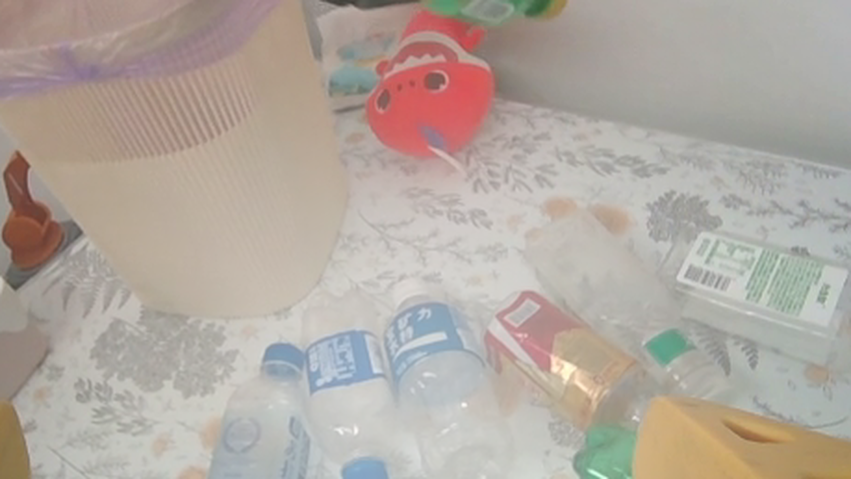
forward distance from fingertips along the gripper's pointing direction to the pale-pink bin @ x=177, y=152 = 15.9 inches
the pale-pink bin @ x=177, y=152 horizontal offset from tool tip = 4.2 inches to the left
